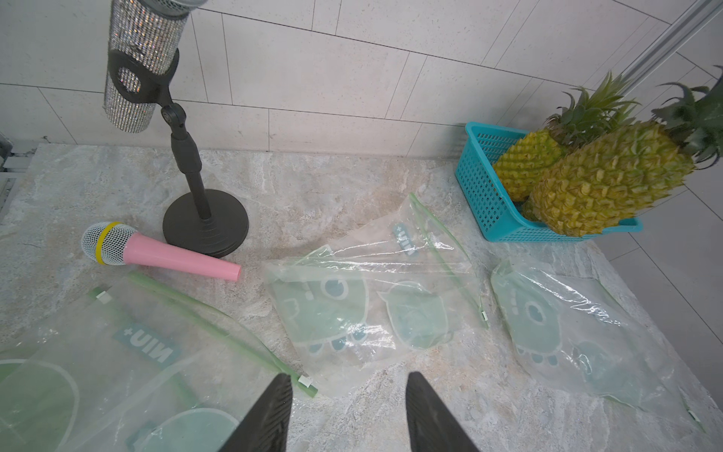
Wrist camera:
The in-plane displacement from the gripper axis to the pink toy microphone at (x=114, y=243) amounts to 272 mm left and 49 mm down.
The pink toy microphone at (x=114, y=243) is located 338 mm from the end effector's fingertips.
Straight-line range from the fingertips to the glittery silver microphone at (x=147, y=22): 245 mm.
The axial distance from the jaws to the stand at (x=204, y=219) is 270 mm.
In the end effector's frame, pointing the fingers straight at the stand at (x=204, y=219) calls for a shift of 209 mm left and 53 mm down.
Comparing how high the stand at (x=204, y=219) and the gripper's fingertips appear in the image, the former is higher.
